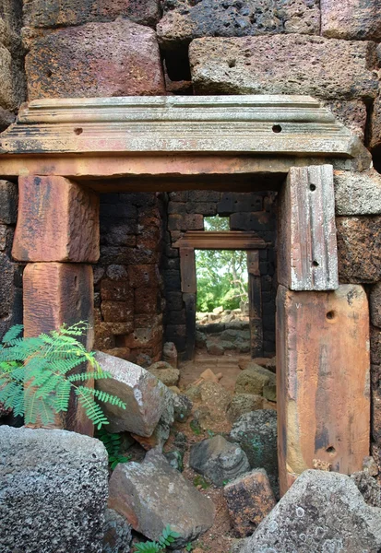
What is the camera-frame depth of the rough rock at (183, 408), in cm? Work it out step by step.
Opposite edges: (180, 393), (182, 422)
Actual span across the view ≈ 29.7 cm
Span in the image = √((182 − 180)² + (422 − 393)²) = 29 px
Focal length ≈ 350 px
Distance = focal length × actual span ÷ span in the image = 350 × 29.7 ÷ 29 = 358.4 cm
